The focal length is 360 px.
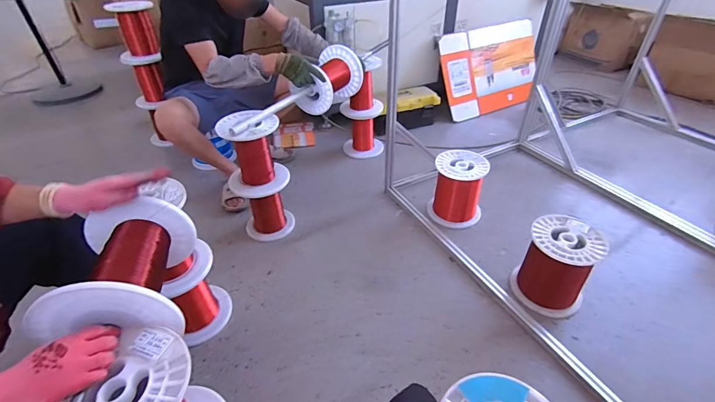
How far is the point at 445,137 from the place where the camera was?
2074 millimetres

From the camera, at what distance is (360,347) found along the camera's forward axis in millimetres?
1005

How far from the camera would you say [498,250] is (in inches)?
49.80

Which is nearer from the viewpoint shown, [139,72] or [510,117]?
[139,72]

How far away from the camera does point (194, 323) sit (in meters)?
1.04

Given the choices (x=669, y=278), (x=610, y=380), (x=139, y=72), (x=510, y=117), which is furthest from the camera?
(x=510, y=117)

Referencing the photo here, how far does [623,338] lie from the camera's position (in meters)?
0.99

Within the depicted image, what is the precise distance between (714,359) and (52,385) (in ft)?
4.94

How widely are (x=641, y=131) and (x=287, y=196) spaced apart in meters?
1.80

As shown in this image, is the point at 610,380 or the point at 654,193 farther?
the point at 654,193

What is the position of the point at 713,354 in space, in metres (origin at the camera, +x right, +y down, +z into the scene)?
(1.000, 0.431, 0.999)

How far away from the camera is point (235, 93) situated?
1.49 metres

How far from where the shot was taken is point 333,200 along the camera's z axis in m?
1.53

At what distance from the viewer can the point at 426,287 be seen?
1158mm

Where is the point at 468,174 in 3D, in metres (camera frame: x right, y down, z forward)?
(0.397, -0.095, 1.270)

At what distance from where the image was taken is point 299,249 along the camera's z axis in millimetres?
1306

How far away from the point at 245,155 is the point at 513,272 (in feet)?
3.20

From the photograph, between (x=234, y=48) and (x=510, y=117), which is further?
(x=510, y=117)

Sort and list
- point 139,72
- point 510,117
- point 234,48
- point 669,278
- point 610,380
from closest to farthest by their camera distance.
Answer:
point 610,380 → point 669,278 → point 234,48 → point 139,72 → point 510,117

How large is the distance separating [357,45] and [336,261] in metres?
1.12

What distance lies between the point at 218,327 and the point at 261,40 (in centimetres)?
161.8

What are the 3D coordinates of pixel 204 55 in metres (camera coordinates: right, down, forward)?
(-0.542, -0.515, 1.262)

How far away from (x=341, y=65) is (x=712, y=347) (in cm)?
150.0
